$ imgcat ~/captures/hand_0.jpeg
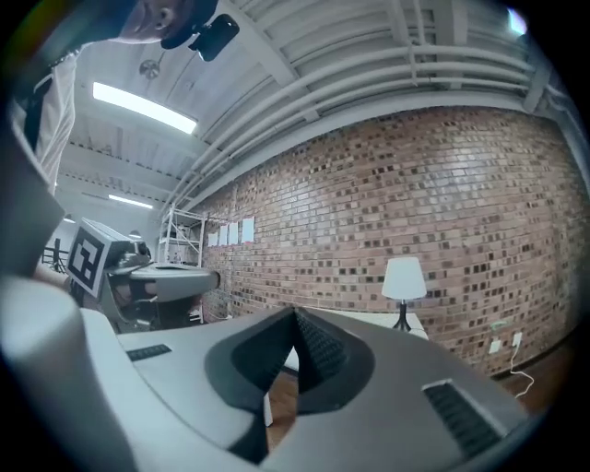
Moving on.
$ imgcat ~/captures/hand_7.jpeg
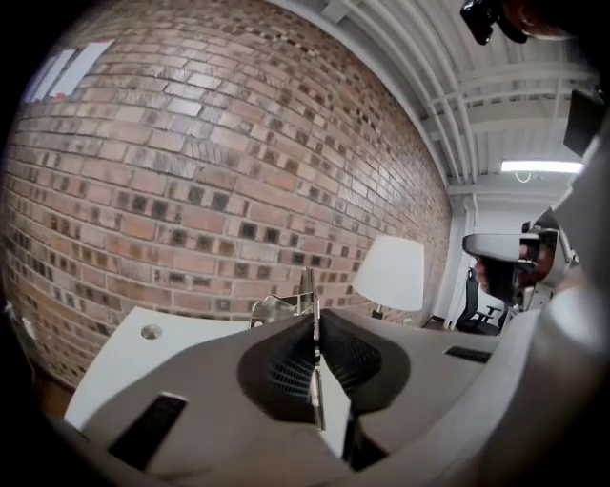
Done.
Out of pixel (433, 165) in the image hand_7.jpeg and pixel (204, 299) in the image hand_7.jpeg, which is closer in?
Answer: Pixel (204, 299) in the image hand_7.jpeg
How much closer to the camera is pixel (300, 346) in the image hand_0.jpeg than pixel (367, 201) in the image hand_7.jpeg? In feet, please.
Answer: 1.9 ft
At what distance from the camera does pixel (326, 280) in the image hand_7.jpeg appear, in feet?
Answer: 1.9 ft
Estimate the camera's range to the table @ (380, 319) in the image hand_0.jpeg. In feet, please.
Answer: 2.2 ft
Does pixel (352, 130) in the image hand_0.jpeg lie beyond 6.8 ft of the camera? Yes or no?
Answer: No
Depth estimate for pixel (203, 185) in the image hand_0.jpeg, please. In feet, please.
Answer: 8.2 ft
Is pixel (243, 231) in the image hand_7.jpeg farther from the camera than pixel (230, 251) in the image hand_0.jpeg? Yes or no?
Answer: No
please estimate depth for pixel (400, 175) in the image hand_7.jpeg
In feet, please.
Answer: 2.7 ft
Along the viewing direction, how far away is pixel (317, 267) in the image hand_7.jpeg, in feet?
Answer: 1.8 ft
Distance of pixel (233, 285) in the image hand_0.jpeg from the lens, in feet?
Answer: 5.0 ft
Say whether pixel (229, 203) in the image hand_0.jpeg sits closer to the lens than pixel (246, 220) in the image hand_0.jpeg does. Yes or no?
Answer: No
